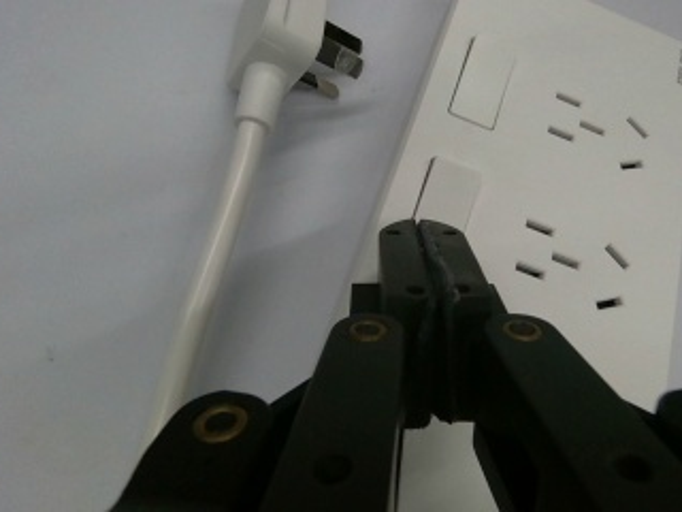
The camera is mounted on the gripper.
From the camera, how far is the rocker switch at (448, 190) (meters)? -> 0.120
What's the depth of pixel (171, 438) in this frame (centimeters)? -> 5.9
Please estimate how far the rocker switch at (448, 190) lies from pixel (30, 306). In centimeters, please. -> 11.3
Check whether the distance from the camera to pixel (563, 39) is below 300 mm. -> Yes
